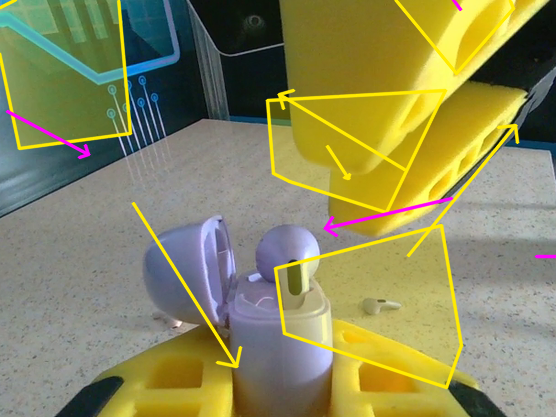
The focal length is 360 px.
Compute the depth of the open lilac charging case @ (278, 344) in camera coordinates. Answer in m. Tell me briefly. 0.060 metres from the camera.
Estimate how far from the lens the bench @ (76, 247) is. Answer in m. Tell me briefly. 0.445 metres.
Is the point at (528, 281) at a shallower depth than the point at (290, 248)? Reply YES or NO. NO
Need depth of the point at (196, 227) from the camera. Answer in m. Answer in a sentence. The depth is 0.066 metres.
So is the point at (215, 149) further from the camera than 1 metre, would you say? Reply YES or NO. NO
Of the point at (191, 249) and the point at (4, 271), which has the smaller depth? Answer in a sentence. That would be the point at (191, 249).
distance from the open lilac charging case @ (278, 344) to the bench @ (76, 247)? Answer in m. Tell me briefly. About 0.461 metres, straight-line.
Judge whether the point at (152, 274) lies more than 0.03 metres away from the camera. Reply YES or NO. YES
